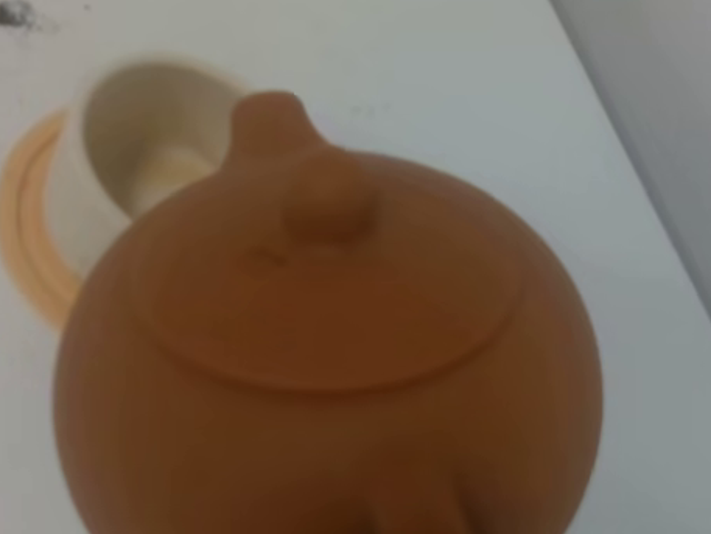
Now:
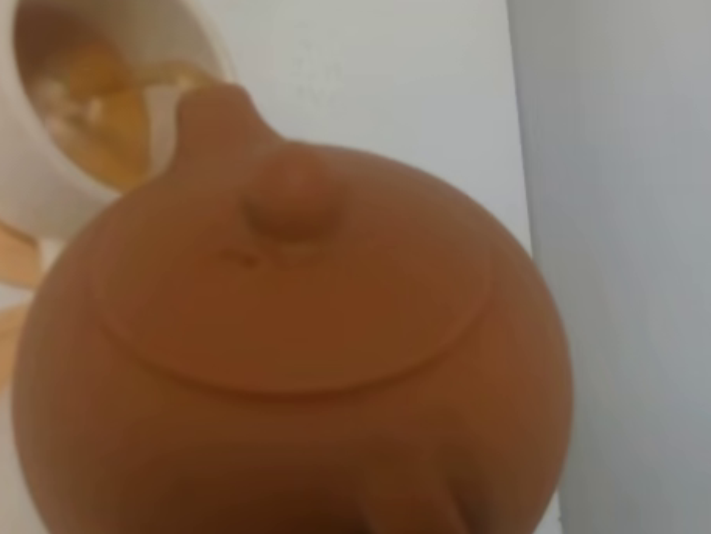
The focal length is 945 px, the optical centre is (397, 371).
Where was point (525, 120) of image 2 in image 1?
[580, 42]
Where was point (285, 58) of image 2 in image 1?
[330, 85]
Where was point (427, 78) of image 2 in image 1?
[467, 46]
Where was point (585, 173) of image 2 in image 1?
[656, 66]
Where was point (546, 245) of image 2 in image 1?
[645, 149]
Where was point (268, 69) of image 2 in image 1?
[319, 101]
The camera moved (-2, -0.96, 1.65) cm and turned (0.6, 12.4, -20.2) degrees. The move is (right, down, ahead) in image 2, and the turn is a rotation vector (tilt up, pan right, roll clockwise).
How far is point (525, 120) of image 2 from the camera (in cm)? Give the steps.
Same point in image 1: (580, 42)
Lens distortion: small
Without the rotation = (580, 42) rotated by (-0.6, -12.4, 20.2) degrees = (474, 108)
Disparity in x = 474 − 525 = -51 px
Pixels from centre = 474 − 397 = 77 px
Depth = (focal length × move right − pixels from centre × move ahead) ÷ disparity = (945 × (-2) − 77 × 1.65) ÷ (-51) = (-1890 − 127.05) ÷ (-51) = -2017.05 ÷ (-51) = 39.5 cm
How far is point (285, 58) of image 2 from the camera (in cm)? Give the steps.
Same point in image 1: (330, 85)
Lens distortion: small
Without the rotation = (330, 85) rotated by (-0.6, -12.4, 20.2) degrees = (229, 46)
Disparity in x = 229 − 285 = -56 px
Pixels from centre = 229 − 397 = -168 px
Depth = (focal length × move right − pixels from centre × move ahead) ÷ disparity = (945 × (-2) − (-168) × 1.65) ÷ (-56) = (-1890 − (-277.2)) ÷ (-56) = -1612.8 ÷ (-56) = 28.8 cm
